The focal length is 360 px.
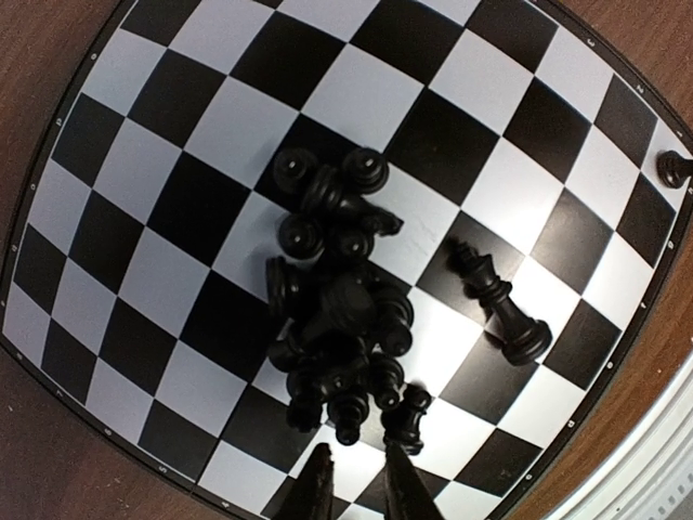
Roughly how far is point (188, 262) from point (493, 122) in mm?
121

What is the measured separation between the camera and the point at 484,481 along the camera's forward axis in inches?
5.44

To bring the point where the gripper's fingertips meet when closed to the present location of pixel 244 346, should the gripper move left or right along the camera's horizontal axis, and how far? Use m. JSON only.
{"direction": "left", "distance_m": 0.042}

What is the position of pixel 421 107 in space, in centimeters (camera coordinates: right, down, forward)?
(2.3, -5.7, 11.7)

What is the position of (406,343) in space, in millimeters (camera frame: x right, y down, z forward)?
(13, 19, 95)

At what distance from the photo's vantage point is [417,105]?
0.117 m

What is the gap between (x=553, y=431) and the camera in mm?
136

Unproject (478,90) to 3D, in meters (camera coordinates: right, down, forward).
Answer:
(0.044, -0.065, 0.117)

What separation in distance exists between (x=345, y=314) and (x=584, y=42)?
0.149 meters

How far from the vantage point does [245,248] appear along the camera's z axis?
0.402 feet

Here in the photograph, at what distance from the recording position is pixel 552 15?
0.368ft

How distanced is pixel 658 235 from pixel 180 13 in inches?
8.84

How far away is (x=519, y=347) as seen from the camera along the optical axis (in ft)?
0.370

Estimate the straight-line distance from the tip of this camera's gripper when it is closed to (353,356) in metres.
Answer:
0.030

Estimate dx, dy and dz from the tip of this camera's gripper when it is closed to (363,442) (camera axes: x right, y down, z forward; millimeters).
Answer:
(2, 15, 41)

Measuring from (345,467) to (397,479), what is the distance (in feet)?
0.238

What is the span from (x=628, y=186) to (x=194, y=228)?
0.174 m

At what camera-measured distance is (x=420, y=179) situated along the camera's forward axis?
12.0cm

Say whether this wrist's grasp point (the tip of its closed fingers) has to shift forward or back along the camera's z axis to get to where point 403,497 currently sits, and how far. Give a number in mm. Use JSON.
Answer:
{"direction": "back", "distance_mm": 27}

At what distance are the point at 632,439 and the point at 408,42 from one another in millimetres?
237

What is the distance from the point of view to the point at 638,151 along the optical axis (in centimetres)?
12.0

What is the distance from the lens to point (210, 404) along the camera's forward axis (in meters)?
0.131
